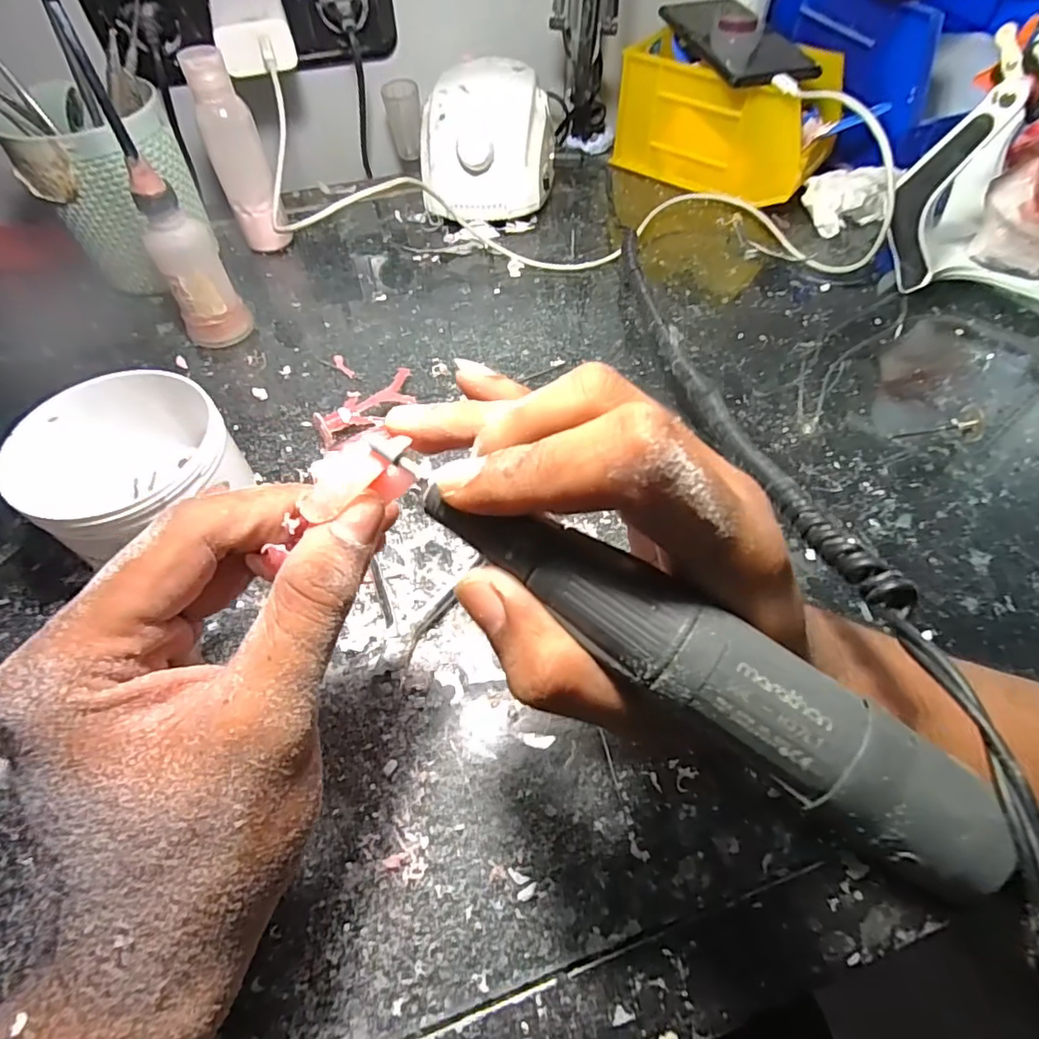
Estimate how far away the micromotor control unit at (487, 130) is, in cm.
46.9
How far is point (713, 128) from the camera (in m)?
0.443
